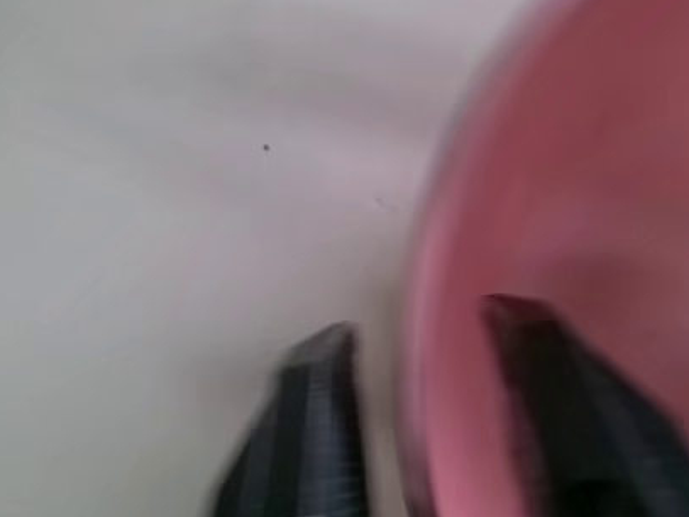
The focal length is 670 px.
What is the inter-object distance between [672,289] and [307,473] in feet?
0.271

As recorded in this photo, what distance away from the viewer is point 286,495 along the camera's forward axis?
6.8 cm

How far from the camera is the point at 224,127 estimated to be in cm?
13.2

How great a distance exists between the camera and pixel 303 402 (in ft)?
0.259

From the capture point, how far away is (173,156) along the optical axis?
131 mm

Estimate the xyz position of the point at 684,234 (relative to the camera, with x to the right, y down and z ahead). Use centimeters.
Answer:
(6.1, -0.4, 11.9)

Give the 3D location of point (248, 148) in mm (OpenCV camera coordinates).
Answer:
(-19, -21, 132)

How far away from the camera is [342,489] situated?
2.82 inches

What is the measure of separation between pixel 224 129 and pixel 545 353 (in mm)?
78

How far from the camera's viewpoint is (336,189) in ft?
0.432

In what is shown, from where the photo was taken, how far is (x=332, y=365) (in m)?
0.085

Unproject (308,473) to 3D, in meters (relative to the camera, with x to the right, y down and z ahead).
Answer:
(-0.004, 0.023, 0.070)

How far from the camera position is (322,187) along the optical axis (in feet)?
0.432

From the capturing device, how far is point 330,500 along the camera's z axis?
2.72 inches
